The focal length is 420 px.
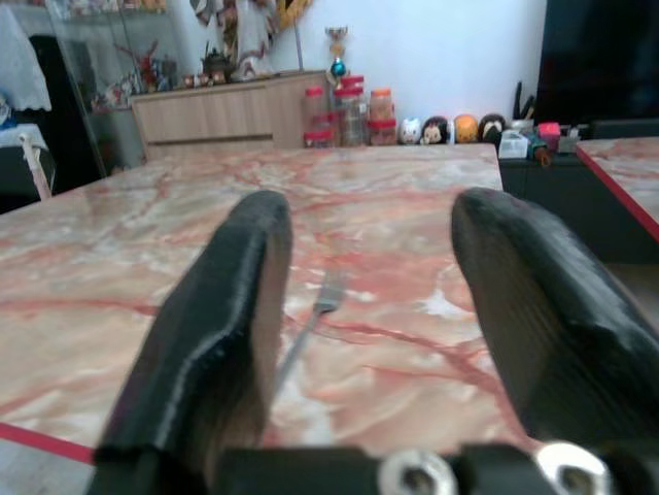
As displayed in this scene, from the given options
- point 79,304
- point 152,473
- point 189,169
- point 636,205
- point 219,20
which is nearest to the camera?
point 152,473

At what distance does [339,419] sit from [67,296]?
34.7cm

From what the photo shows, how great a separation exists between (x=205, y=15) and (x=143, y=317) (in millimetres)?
1620

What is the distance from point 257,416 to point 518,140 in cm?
151.6

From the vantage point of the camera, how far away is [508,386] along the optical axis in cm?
8.7

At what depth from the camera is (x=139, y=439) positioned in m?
0.064

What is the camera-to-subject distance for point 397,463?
0.239 ft

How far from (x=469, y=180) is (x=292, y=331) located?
476 mm

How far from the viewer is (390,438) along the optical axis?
0.240m

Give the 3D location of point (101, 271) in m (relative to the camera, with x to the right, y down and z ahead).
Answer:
(-0.273, 0.031, 0.495)

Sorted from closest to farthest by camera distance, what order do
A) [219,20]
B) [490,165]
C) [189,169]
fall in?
[490,165], [189,169], [219,20]

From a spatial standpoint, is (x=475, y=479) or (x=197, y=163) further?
(x=197, y=163)

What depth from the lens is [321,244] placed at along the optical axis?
1.663 ft

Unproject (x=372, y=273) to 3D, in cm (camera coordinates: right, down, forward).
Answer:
(4.3, 2.9, 42.7)

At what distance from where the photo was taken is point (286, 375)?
29.6 cm

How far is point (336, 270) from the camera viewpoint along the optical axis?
17.29 inches

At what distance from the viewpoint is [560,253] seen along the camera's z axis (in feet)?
0.223

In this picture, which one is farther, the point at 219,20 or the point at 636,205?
the point at 219,20

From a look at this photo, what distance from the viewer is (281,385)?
288mm

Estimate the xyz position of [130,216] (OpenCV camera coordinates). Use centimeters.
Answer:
(-33.8, -5.0, 70.1)

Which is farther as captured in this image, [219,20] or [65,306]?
[219,20]

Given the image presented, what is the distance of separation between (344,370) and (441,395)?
0.068 meters

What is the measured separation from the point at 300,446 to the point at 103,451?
0.186 meters
